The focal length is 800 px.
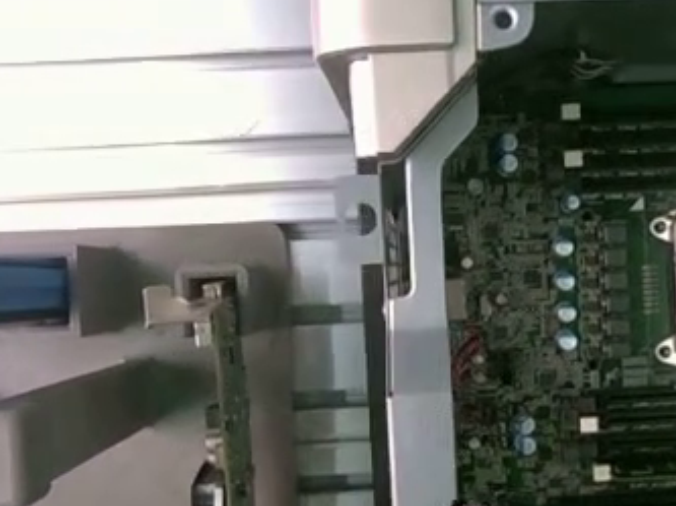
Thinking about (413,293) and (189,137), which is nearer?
(413,293)

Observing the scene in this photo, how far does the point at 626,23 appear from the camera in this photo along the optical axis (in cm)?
22.9

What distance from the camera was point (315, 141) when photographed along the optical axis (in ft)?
1.241

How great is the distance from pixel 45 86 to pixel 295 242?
13.5 centimetres

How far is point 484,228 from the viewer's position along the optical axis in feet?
1.150

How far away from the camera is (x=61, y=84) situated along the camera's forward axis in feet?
1.285

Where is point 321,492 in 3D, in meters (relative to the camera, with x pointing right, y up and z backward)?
(-0.007, -0.113, -0.375)

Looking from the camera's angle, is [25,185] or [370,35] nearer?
[370,35]

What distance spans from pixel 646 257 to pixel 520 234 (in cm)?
5.7

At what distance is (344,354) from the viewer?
1.230 ft

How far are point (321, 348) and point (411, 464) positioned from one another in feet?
0.574

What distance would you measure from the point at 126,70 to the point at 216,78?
0.041 m

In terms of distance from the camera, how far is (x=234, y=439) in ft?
1.007

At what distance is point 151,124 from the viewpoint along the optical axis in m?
0.387

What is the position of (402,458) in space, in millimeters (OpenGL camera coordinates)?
(17, -53, -204)

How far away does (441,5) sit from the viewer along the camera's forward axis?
0.671 ft

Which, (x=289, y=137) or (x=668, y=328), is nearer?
(x=668, y=328)

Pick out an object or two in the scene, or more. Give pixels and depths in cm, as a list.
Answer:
- gpu [230,433]: 30.4 cm
